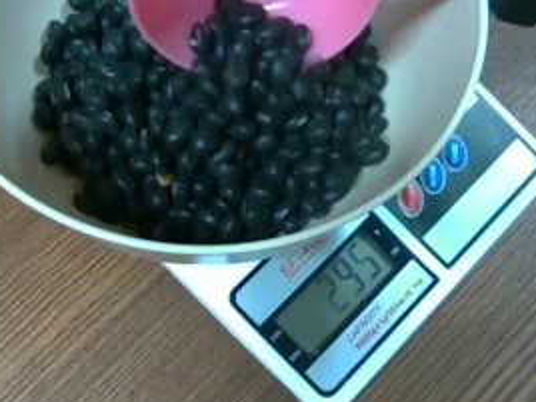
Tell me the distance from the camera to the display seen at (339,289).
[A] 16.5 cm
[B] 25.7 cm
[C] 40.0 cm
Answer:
[B]
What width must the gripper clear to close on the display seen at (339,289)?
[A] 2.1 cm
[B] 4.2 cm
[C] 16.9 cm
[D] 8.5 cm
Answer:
[A]
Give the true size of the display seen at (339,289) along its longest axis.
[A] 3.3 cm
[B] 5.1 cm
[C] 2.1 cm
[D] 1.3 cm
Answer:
[B]
